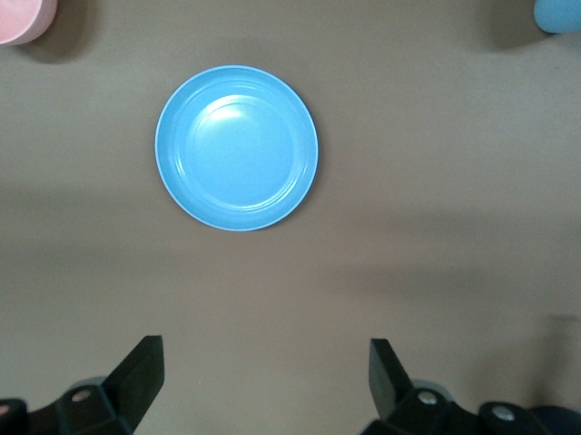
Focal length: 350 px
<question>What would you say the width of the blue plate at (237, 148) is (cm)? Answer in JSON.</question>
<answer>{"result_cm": 20.2}</answer>
